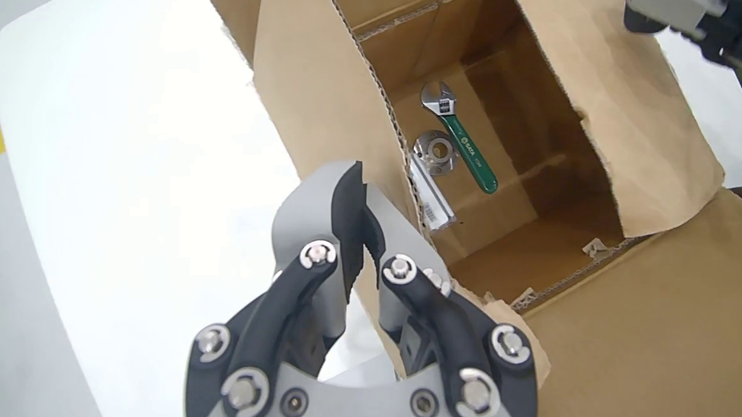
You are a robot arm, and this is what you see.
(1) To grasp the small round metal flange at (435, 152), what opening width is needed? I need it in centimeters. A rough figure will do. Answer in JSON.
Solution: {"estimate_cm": 4}
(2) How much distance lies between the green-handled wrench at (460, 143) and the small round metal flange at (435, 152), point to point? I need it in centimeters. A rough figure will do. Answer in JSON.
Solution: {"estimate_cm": 3}
